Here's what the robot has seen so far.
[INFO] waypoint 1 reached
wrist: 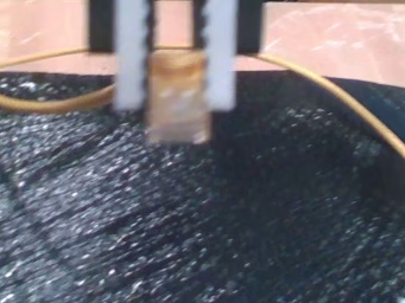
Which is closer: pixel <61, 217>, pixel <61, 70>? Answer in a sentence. Checking pixel <61, 217> against pixel <61, 70>, the one with less depth is pixel <61, 217>.
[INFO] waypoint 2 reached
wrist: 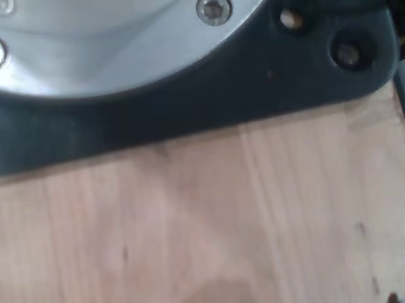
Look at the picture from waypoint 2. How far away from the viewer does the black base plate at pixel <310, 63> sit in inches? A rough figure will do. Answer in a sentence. Along the camera's viewing axis, the black base plate at pixel <310, 63> is 7 inches out.
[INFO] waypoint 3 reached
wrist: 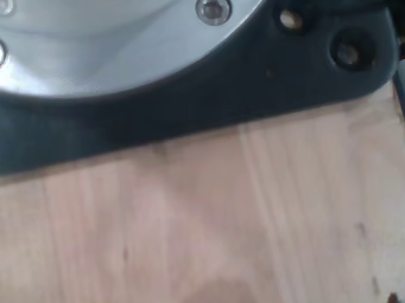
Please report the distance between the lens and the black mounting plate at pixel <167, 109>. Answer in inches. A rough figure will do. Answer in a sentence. From the lens, the black mounting plate at pixel <167, 109> is about 7 inches away.
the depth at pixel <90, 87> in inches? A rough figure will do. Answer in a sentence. Along the camera's viewing axis, pixel <90, 87> is 6 inches out.
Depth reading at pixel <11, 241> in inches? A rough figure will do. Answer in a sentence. In camera coordinates, pixel <11, 241> has a depth of 7 inches.
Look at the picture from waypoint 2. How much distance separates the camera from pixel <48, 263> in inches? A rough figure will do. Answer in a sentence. Measured from the camera, pixel <48, 263> is 7 inches away.
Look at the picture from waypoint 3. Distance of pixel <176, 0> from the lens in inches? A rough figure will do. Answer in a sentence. The depth at pixel <176, 0> is 5 inches.
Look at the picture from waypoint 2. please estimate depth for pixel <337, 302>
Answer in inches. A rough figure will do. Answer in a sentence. Relative to the camera, pixel <337, 302> sits at a depth of 7 inches.
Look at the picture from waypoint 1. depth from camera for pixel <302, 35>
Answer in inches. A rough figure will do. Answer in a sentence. The z-distance from the camera to pixel <302, 35> is 28 inches.
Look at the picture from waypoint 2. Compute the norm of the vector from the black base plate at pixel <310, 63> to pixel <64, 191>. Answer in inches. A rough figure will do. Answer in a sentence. The segment joining the black base plate at pixel <310, 63> and pixel <64, 191> has a length of 3 inches.
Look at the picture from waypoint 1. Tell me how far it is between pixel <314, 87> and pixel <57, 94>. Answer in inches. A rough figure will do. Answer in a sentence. As the crow flies, pixel <314, 87> to pixel <57, 94> is 8 inches.
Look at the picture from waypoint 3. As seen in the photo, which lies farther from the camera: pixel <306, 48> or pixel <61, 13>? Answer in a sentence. Of pixel <306, 48> and pixel <61, 13>, the one with the larger depth is pixel <306, 48>.
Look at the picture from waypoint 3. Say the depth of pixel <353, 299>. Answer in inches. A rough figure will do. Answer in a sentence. Along the camera's viewing axis, pixel <353, 299> is 7 inches out.
